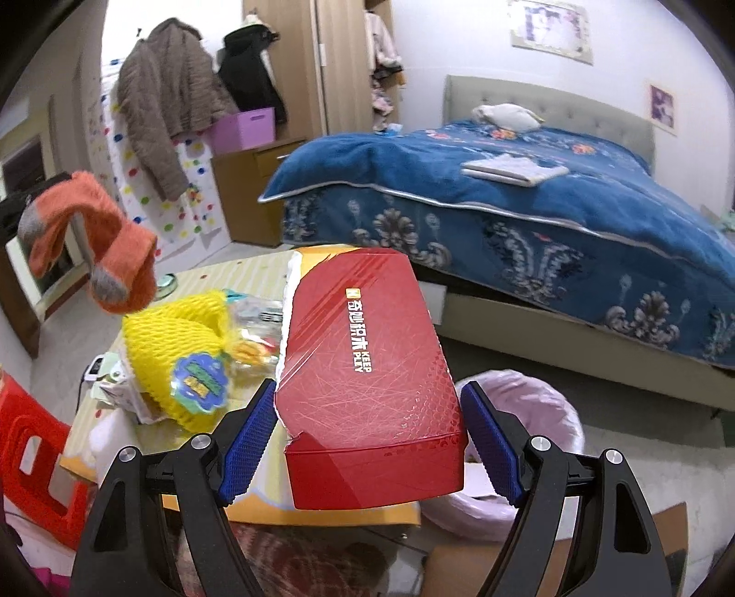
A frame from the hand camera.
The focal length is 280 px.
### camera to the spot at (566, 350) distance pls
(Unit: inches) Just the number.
22.4

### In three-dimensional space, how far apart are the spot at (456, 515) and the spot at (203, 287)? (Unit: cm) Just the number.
56.4

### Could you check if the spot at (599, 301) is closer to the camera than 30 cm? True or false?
false

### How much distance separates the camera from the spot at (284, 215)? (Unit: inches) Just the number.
28.1

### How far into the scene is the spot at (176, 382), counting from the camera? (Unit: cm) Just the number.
22.0

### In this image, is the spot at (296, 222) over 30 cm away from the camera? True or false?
true

